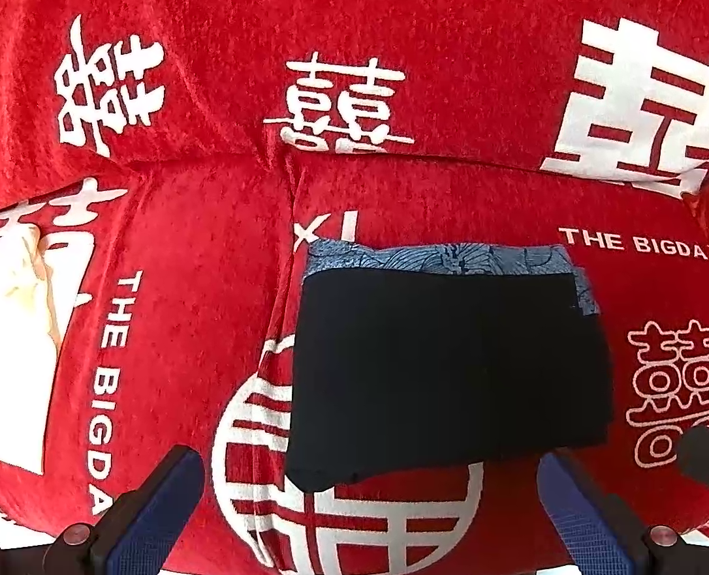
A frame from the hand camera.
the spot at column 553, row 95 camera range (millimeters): 427
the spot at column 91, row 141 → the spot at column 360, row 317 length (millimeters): 469
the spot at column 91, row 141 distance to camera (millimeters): 460
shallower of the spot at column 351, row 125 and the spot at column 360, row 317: spot at column 360, row 317
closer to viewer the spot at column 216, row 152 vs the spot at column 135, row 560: spot at column 135, row 560
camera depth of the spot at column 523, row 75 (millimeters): 416
